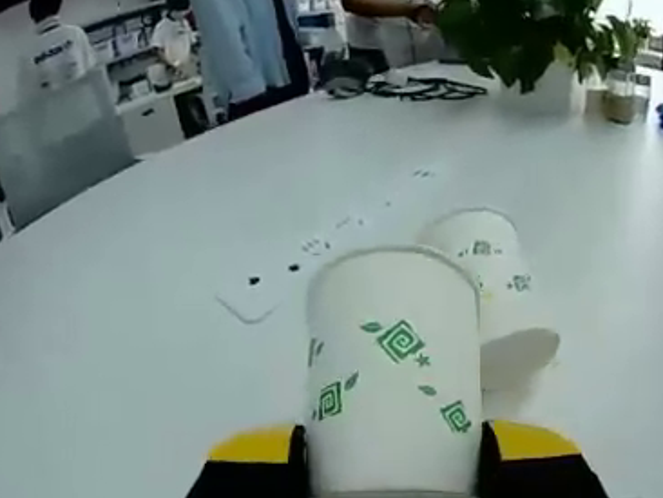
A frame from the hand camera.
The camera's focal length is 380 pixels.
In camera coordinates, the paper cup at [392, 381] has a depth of 9.8cm.
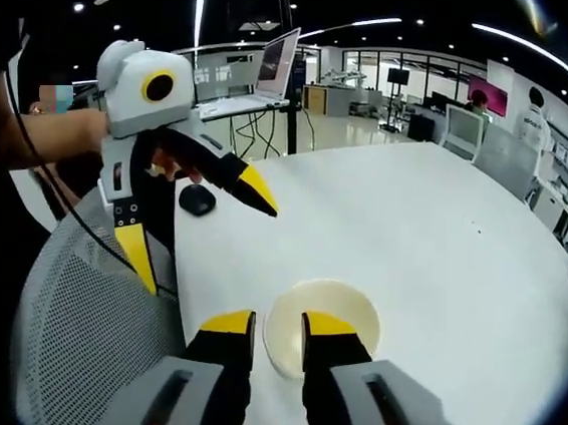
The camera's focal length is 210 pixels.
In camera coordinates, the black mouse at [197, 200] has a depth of 39.8cm.
